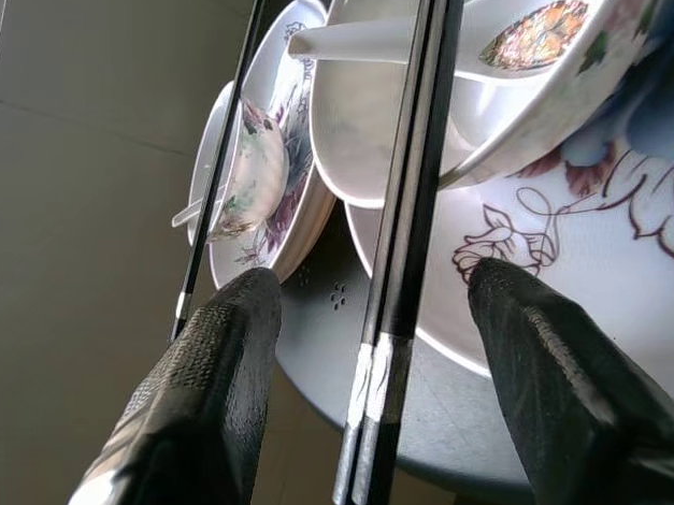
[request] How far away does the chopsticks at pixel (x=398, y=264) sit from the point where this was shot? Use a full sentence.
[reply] The distance between the lens and the chopsticks at pixel (x=398, y=264) is 3.8 inches.
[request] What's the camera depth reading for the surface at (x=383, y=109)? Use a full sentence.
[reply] The surface at (x=383, y=109) sits 7.1 inches from the camera.
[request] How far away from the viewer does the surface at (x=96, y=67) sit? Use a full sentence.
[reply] The camera sees the surface at (x=96, y=67) at a depth of 18.9 inches.
